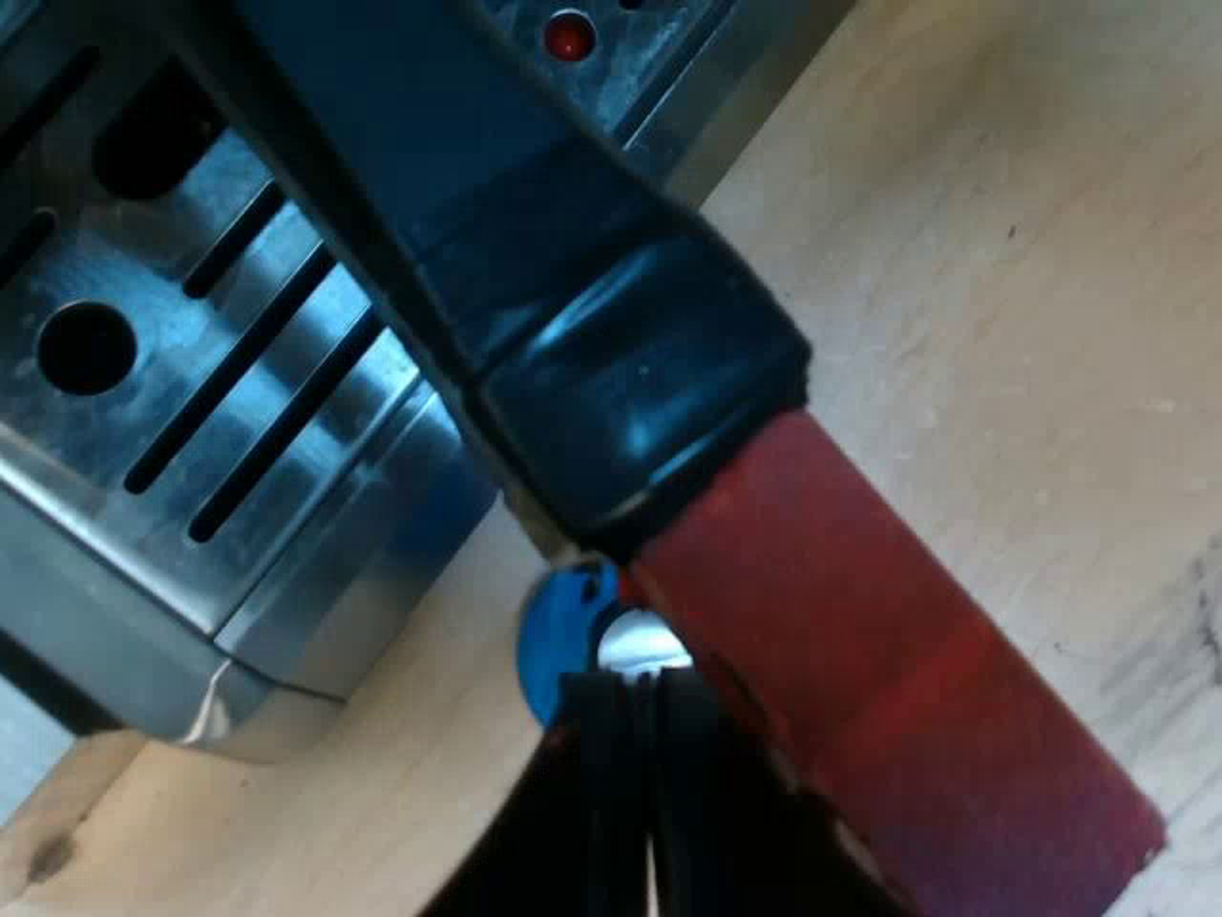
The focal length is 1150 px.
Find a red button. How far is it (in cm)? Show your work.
Location: (569, 33)
Endpoints: (543, 37), (594, 37)
Size in the image = 594 − 543 = 51 px
True size ≈ 1.1 cm
Distance = focal length × true size ÷ size in the image = 1150 × 1.1 ÷ 51 = 24.8 cm
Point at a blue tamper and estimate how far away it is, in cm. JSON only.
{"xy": [562, 633], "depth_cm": 25.9}
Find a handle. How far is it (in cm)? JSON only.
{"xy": [613, 363], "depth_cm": 9.3}
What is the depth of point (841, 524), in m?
0.100
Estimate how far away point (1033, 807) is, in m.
0.100
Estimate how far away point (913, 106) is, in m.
0.305
